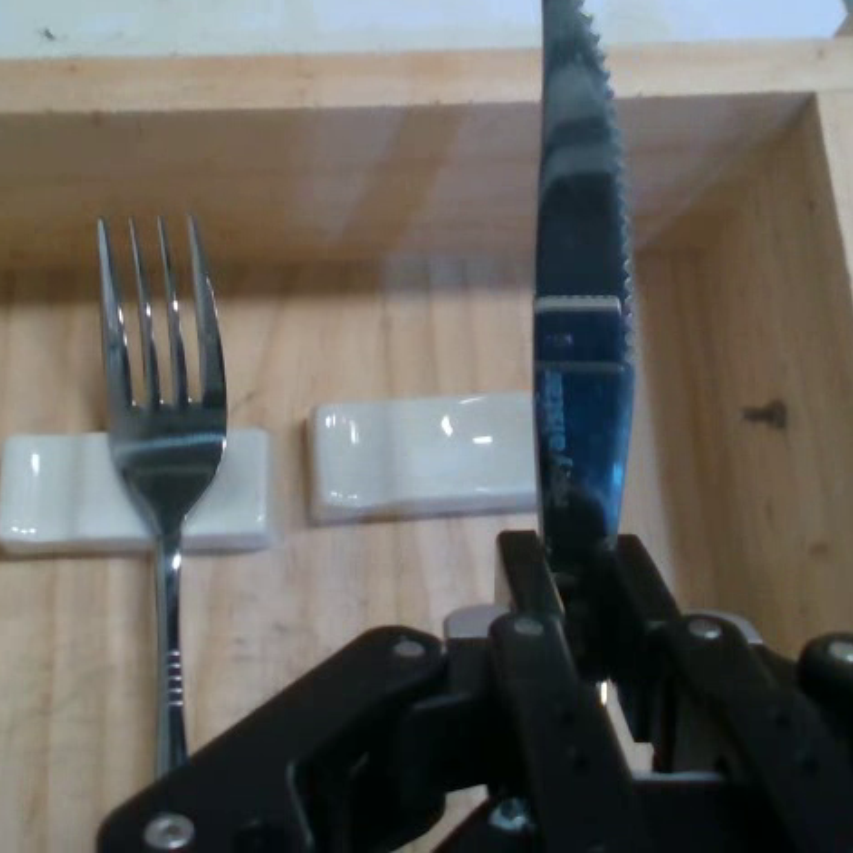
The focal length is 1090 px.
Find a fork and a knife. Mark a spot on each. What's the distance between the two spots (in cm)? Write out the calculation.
Fork: at (163, 435), depth: about 30.0 cm
Knife: at (582, 348), depth: about 17.2 cm
Difference across the image: about 9.2 cm
Depth difference = 30.0 - 17.2 = 12.8 cm
Straight-line distance = sqrt(difference across the image^2 + depth difference^2) = sqrt(9.2^2 + 12.8^2) = 15.8 cm
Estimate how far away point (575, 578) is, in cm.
17.7
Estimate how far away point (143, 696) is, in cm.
30.4
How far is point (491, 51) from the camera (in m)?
0.260
